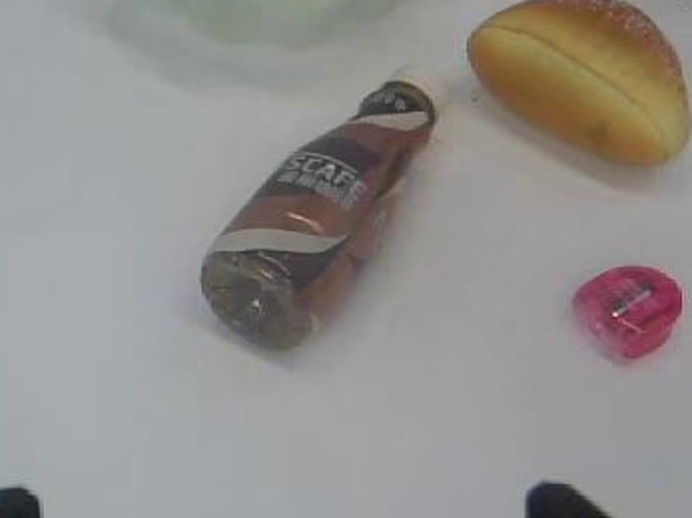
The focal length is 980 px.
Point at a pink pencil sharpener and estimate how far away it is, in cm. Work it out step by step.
Pixel: (627, 309)
Endpoints: (588, 333), (677, 283)
Size in pixels = sqrt((677 - 588)**2 + (333 - 283)**2) = 102 px
True size ~ 4.3 cm
Depth = focal length * true size / size in pixels = 980 * 4.3 / 102 = 41.3 cm
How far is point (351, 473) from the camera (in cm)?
39.0
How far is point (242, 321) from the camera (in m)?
0.42
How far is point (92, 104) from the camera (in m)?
0.54
